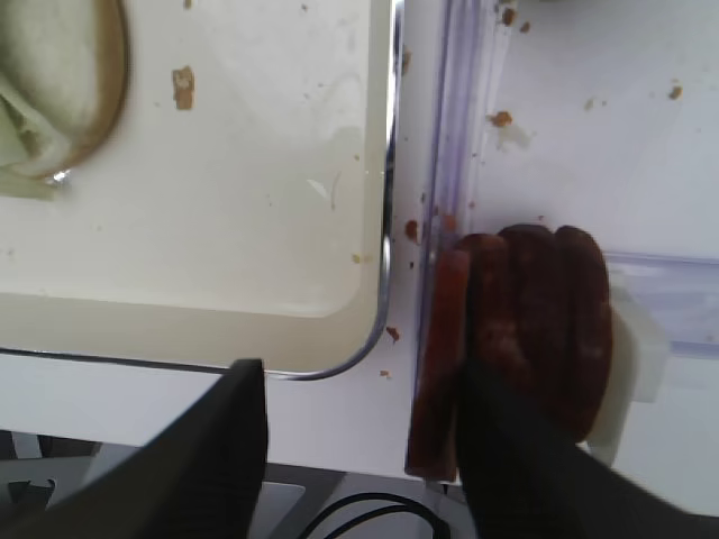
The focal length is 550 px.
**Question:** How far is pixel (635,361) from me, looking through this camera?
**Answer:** I'd say 13.7 cm.

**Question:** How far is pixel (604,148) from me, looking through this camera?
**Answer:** I'd say 16.8 cm.

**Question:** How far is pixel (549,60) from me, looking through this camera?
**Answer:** I'd say 16.1 cm.

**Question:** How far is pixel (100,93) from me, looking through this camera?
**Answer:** I'd say 16.6 cm.

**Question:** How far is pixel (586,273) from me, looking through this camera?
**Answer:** I'd say 13.7 cm.

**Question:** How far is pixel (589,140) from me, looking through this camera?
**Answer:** I'd say 16.8 cm.

